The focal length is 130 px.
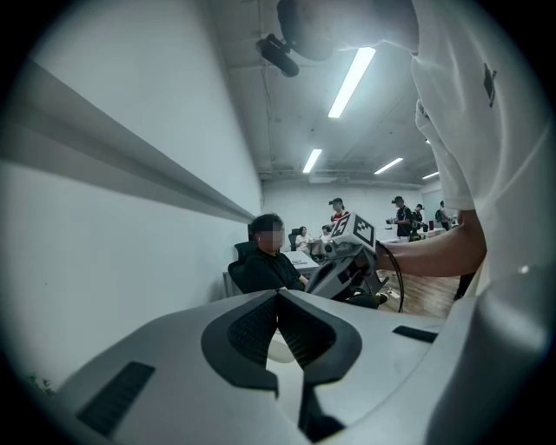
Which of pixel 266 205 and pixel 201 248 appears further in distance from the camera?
pixel 266 205

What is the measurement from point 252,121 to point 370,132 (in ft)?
8.988

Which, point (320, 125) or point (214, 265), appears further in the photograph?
point (320, 125)

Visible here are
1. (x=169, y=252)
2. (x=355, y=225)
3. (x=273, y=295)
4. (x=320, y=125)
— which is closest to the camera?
(x=273, y=295)

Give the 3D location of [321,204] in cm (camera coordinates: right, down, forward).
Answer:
(165.5, -71.4, 467.6)

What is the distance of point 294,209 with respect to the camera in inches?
182.95

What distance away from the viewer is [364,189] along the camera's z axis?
4706 mm

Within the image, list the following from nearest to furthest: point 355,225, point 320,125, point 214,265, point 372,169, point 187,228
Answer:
point 355,225
point 187,228
point 214,265
point 320,125
point 372,169

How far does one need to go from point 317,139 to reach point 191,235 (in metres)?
3.348

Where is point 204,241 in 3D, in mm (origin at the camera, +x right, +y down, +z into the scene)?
(-590, 142, 1007)

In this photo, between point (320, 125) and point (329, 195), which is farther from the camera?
point (329, 195)

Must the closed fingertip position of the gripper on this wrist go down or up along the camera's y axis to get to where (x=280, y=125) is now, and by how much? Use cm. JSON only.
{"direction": "up", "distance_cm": 211.6}

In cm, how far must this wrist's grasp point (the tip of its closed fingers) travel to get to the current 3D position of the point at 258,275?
68.3

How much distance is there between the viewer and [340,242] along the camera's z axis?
0.807 ft

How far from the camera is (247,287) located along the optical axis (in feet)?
2.468

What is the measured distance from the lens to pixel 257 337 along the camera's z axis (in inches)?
2.84

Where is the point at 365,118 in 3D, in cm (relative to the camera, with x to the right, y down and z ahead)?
(186.7, -221.0, 200.2)

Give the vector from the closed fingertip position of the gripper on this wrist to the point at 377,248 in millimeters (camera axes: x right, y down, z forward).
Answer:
(209, -2, 129)

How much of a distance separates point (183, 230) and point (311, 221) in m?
4.277

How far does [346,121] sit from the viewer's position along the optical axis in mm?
2168

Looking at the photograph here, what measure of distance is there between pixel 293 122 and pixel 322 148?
126.2 cm

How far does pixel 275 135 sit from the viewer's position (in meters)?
2.662

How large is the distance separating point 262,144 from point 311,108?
1433 mm

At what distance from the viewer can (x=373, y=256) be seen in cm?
20.4

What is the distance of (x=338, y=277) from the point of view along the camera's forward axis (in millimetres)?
189

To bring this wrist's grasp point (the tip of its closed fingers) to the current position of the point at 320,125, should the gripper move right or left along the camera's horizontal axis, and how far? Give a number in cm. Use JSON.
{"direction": "right", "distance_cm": 93.9}

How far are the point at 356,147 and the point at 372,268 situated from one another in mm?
4141
